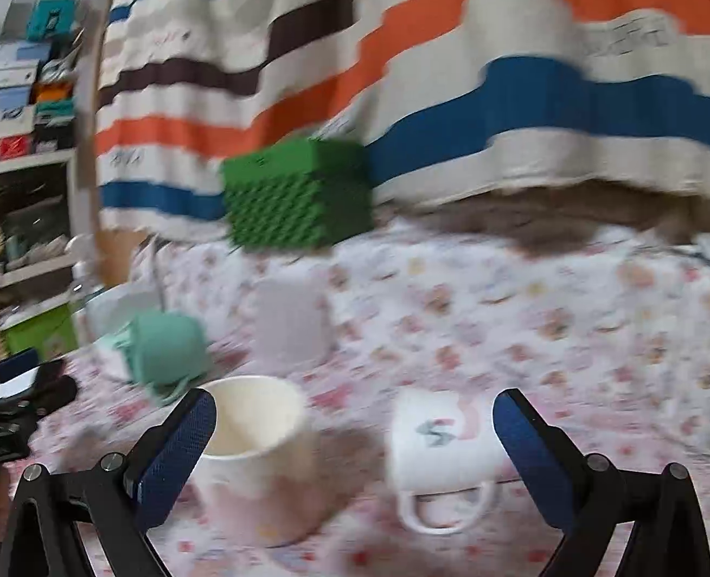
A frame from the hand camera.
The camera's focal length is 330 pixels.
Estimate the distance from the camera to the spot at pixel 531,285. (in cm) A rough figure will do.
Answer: 31
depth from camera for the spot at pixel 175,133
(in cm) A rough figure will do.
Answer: 51
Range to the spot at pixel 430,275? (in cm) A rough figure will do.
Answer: 36
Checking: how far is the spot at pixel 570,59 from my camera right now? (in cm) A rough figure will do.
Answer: 19
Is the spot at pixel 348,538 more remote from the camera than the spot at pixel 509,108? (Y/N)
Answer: N
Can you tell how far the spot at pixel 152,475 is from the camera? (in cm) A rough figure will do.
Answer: 6
